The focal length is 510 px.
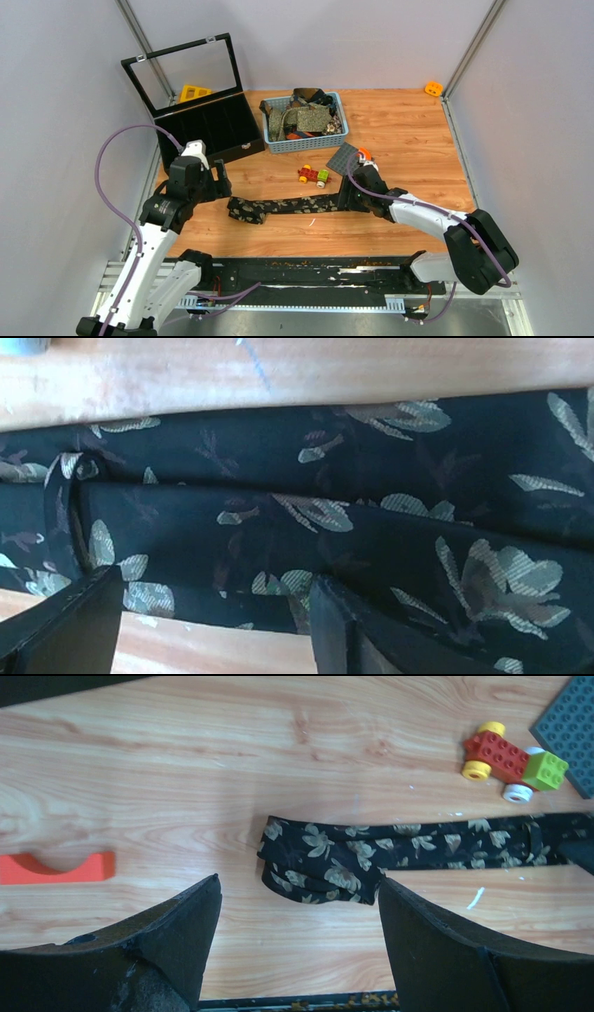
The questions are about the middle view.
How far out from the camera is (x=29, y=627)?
0.095 meters

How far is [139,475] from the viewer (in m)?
0.159

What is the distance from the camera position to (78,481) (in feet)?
0.526

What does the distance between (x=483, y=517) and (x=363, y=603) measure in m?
0.043

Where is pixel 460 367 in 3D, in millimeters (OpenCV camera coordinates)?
(39, -33, 129)

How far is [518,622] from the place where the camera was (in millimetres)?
133

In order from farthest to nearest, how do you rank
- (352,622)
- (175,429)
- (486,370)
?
(175,429) > (486,370) > (352,622)

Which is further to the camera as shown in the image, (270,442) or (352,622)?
(270,442)

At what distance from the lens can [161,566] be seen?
15.9 cm

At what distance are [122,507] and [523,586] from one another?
0.379 feet

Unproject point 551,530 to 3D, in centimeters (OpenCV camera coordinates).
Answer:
(6.2, 0.6, 13.2)

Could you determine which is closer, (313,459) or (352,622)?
(352,622)

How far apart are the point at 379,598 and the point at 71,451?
109 mm

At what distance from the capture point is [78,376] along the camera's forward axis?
0.158m

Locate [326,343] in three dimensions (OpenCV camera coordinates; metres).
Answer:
(0.007, -0.042, 0.135)

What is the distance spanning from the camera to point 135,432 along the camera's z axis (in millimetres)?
154

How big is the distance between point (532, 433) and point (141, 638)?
0.141m

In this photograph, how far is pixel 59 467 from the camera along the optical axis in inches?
6.34

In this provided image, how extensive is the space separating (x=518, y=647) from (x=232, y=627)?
3.19 inches

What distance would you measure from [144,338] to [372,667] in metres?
0.115

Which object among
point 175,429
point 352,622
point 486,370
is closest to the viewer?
point 352,622

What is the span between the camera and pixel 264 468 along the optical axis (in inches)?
5.78

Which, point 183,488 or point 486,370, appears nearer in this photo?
point 486,370
